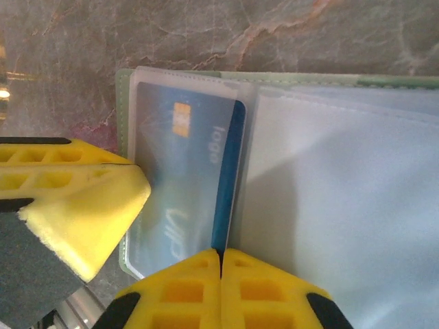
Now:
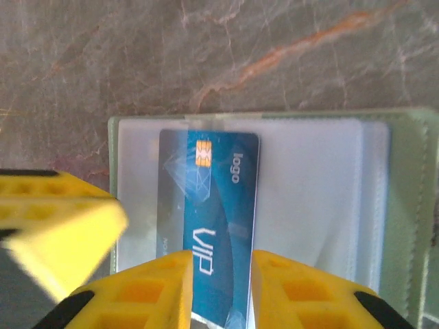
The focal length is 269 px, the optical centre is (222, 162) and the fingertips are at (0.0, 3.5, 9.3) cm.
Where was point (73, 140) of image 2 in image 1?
[79, 107]
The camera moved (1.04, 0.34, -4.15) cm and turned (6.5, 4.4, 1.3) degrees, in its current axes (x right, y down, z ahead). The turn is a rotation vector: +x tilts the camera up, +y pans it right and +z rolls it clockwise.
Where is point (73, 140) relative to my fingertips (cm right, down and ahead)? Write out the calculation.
Same point in image 1: (79, 107)
Lens distortion: small
With the camera's turn undone = (79, 107) rotated by (-6.5, -4.4, -1.3) degrees = (53, 140)
Parallax in x = 53 − 73 = -20 px
Pixels from centre = 53 − 222 = -169 px
Depth = (focal length × move right − pixels from centre × move ahead) ÷ parallax = (269 × 1.04 − (-169) × (-4.15)) ÷ (-20) = (279.76 − 701.35) ÷ (-20) = -421.59 ÷ (-20) = 21.1 cm
Right of the camera = (x − centre x) × depth ÷ focal length = (73 − 222) × 21.1 ÷ 269 = -11.7 cm
Down from the camera = (y − centre y) × depth ÷ focal length = (140 − 162) × 21.1 ÷ 269 = -1.7 cm
Offset = (right, down, depth) − fingertips = (-11.7, -1.7, 21.1) − (0.0, 3.5, 9.3) = (-11.7, -5.2, 11.8) cm
Between the fingers? no
